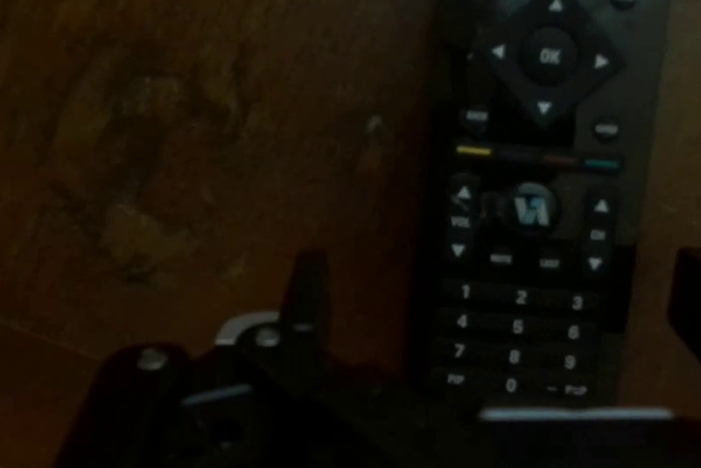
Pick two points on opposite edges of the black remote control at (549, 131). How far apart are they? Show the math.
Actual size ≈ 5.2 cm
Endpoints: (434, 119), (650, 143)
Apparent size = √((650 − 434)² + (143 − 119)²) = 217 px
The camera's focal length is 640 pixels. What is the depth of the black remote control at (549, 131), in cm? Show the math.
Depth = focal length × actual size ÷ apparent size = 640 × 5.2 ÷ 217 = 15.3 cm
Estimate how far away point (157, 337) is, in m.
0.19
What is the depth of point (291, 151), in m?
0.18
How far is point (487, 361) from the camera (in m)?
0.16
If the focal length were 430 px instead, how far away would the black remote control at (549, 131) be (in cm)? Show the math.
Depth = focal length × actual size ÷ apparent size = 430 × 5.2 ÷ 217 = 10.3 cm
